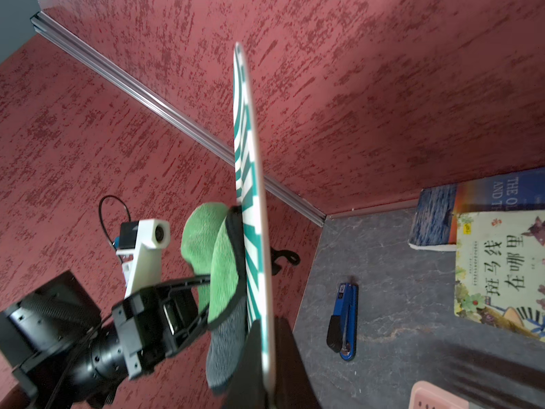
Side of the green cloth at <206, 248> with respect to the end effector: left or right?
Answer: The answer is left.
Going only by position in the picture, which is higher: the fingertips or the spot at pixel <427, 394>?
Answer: The fingertips are higher in the picture.
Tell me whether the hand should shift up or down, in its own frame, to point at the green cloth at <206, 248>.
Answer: Go down.
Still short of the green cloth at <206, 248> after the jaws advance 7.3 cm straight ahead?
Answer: Yes
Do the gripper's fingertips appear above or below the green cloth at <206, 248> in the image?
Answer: In the image, the gripper's fingertips are below the green cloth at <206, 248>.
